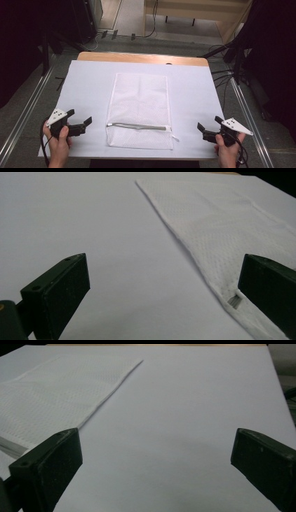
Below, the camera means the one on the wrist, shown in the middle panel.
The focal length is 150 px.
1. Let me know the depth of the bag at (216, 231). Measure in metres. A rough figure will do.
That's 0.27 metres.
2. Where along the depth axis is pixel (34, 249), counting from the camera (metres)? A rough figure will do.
Somewhere near 0.18 metres.
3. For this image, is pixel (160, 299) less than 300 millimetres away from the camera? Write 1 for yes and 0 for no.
1
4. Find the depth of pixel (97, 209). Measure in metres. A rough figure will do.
Depth: 0.25 metres.
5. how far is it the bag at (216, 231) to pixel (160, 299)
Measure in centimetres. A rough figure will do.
I get 17 centimetres.
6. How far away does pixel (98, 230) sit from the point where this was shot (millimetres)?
Somewhere near 219 millimetres.
